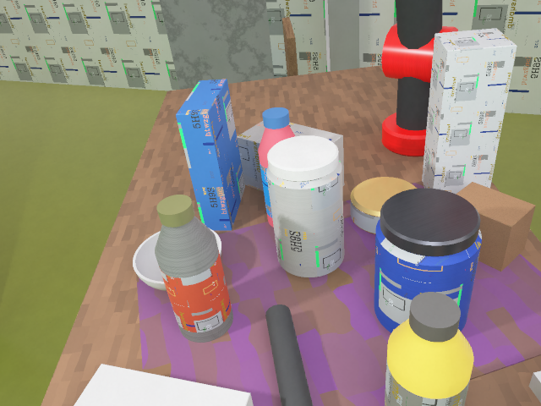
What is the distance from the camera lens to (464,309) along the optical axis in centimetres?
40.8

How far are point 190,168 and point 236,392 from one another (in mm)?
280

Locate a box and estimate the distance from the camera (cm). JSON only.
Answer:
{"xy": [466, 107], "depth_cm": 51.2}

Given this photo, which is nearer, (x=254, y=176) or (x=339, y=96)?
(x=254, y=176)

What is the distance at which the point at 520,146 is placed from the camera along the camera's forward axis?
224.0 cm

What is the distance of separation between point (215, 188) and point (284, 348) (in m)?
0.227

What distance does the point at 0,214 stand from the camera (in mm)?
2256

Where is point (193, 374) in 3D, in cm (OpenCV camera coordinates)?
(-7.1, 15.7, 42.8)

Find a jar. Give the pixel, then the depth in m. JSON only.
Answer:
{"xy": [424, 252], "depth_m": 0.365}

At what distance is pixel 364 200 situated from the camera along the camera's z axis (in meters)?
0.561

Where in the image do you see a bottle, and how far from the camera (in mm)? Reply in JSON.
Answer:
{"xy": [428, 355], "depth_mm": 292}

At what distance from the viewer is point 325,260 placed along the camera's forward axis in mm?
495

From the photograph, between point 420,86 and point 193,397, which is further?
point 420,86

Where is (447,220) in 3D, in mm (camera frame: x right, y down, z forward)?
(144, 14, 379)

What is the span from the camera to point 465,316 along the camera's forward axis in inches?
16.53

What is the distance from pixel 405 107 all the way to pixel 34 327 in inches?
58.80

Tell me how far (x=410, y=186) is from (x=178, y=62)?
1.175 m

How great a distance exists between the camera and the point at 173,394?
1.186 ft

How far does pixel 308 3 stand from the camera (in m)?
2.645

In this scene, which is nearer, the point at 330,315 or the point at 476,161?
the point at 330,315
